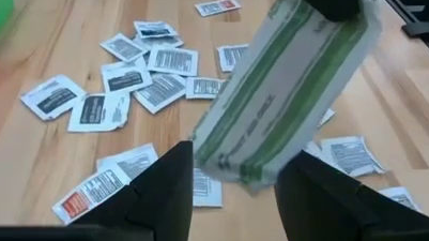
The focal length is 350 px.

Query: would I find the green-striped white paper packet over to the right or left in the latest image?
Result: right
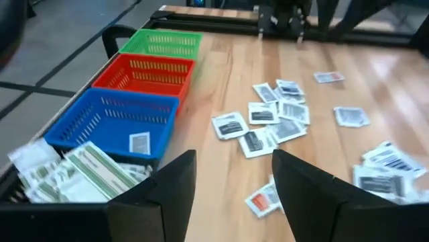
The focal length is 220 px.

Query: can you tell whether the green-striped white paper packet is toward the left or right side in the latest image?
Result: left
